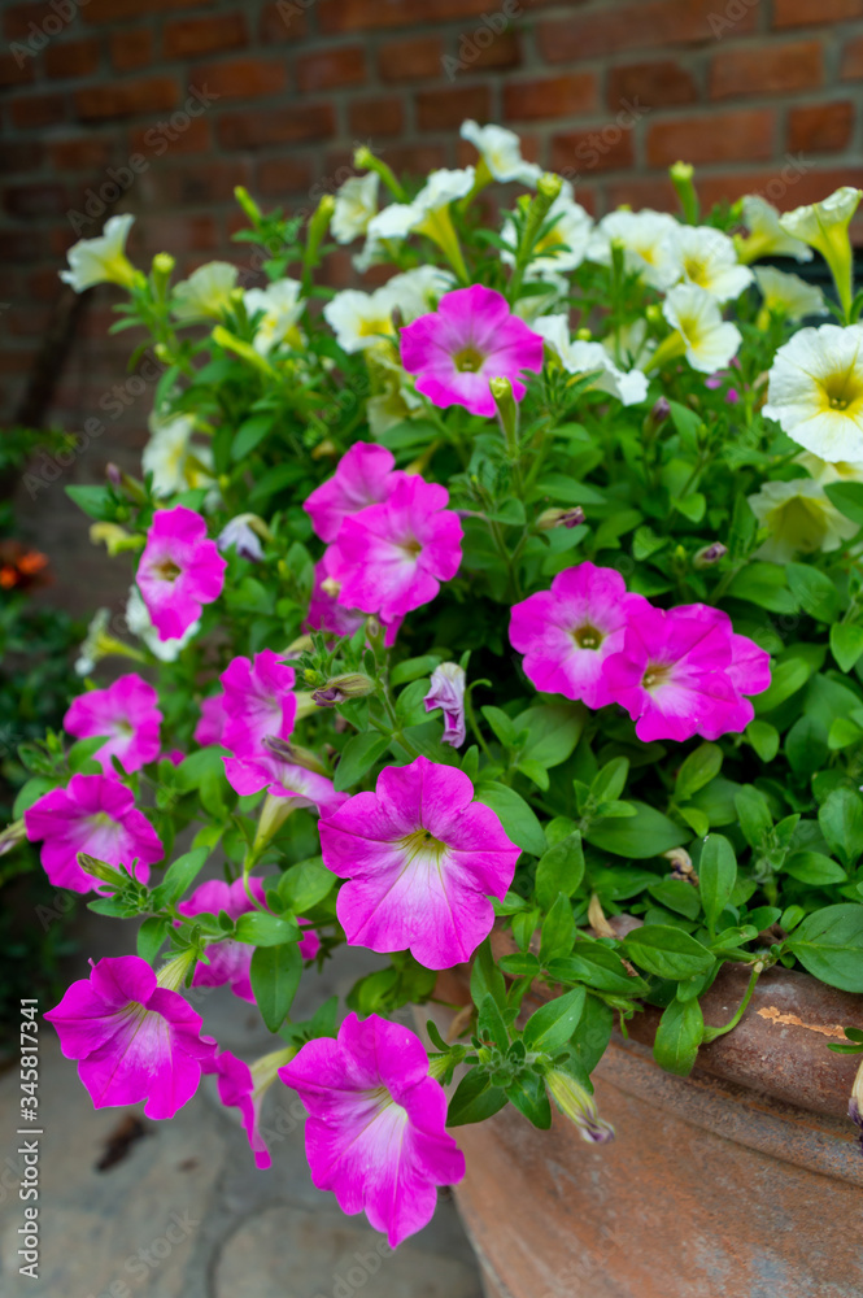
Any idea how far the flower bud at <578, 1106> is from the green leaf at <637, 833>? Round it. Write numbers in words. -> eleven centimetres
How far off is the flower bud at <578, 1106> from whoever took this picture? Round it. Write numbers in words. -> forty-one centimetres
Could you estimate how far the magenta flower at <375, 1123> is from the camera? Round it. Write numbers in words. -> forty-three centimetres
Depth reading at the surface at <826, 388>? Round it. Write numbers in words. -> forty-nine centimetres
